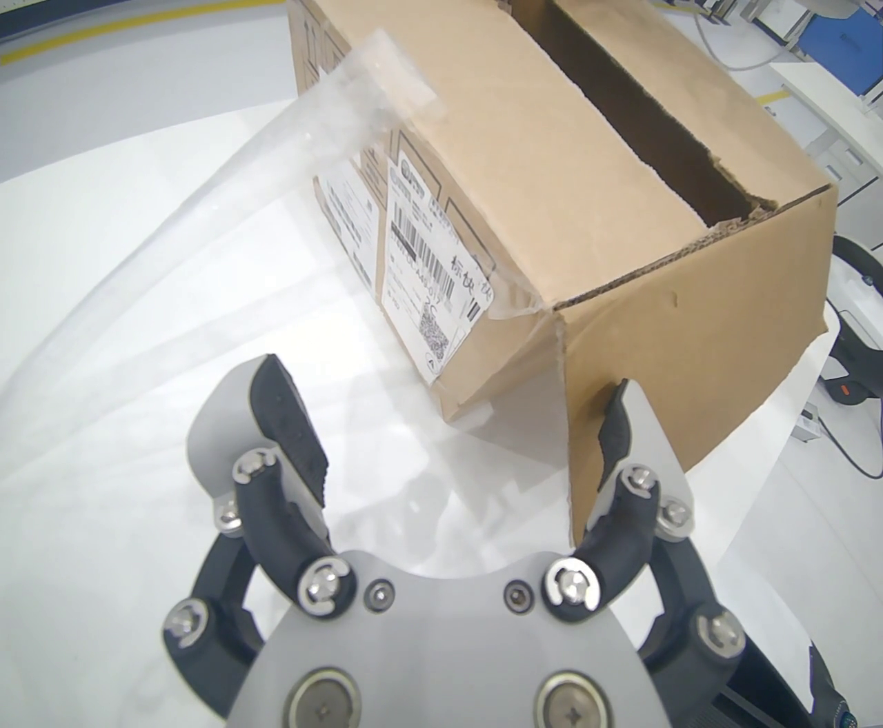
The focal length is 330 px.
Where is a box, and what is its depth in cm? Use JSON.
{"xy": [599, 208], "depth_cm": 11.9}
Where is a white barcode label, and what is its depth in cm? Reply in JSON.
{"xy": [437, 291], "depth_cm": 18.0}
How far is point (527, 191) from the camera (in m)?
0.129
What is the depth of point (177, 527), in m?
0.192
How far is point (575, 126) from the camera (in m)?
0.136
